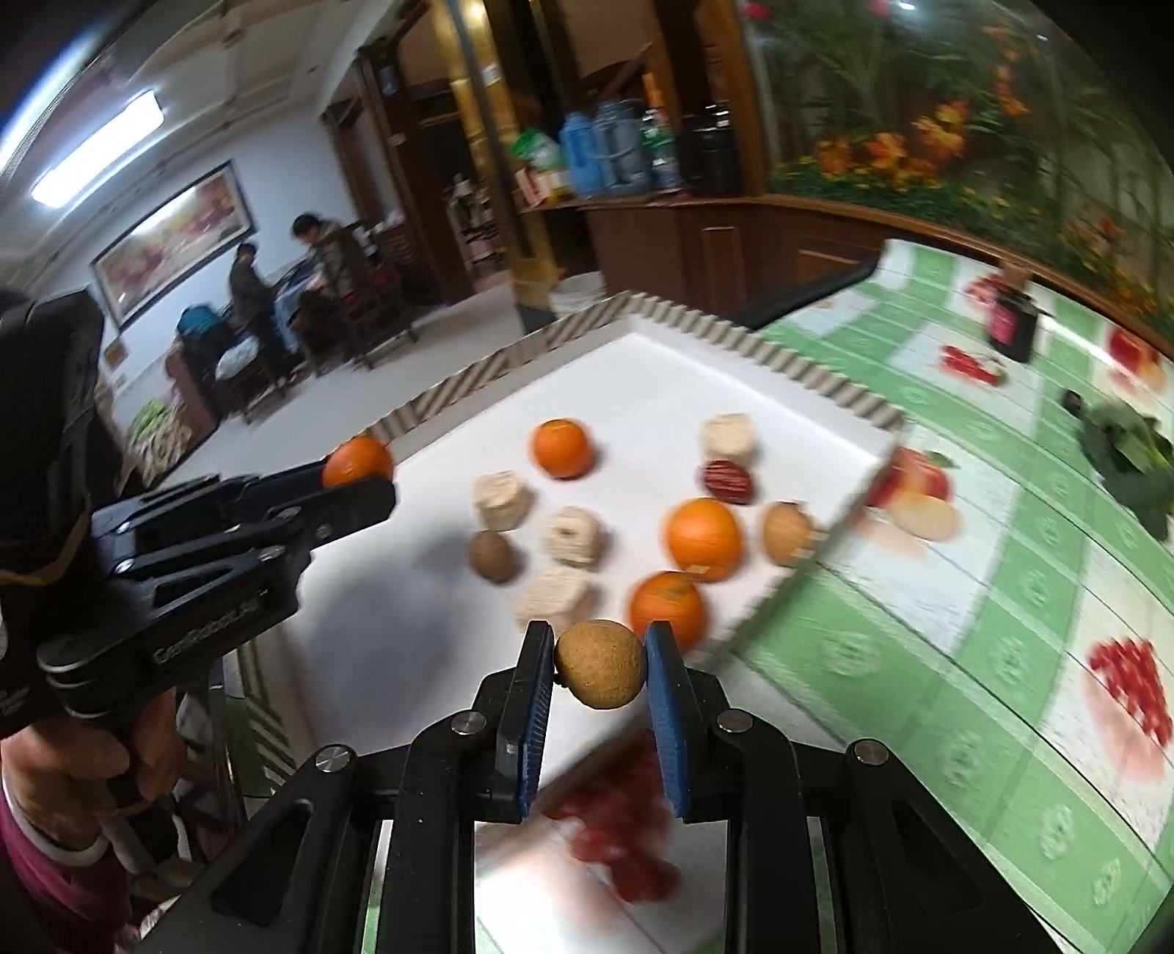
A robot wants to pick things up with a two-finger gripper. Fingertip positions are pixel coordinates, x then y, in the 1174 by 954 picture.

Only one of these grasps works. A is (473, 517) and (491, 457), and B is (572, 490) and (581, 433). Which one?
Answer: B

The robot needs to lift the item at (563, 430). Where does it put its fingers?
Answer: [[516, 466], [615, 449]]

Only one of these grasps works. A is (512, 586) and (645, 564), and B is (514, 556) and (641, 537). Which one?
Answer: B

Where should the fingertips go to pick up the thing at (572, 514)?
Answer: [[537, 537], [621, 561]]

